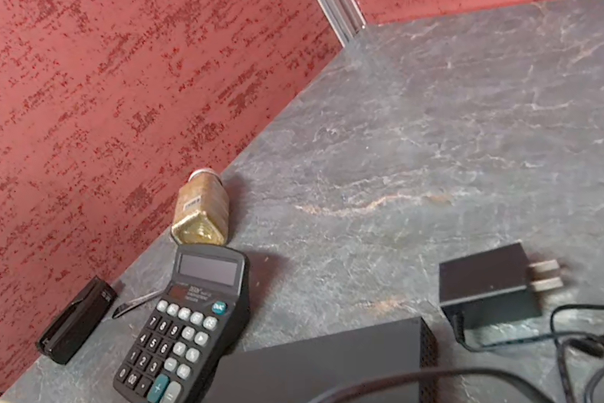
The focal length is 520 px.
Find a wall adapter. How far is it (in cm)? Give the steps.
Location: (490, 286)
Edge pixels: (441, 309), (557, 261)
Size in pixels = √((557 - 441)² + (309 - 261)²) = 126 px
Real size ≈ 7.8 cm
Depth = focal length × real size / size in pixels = 520 × 7.8 / 126 = 32.2 cm
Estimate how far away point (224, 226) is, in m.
0.569
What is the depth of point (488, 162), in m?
0.406
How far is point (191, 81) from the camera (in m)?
0.747
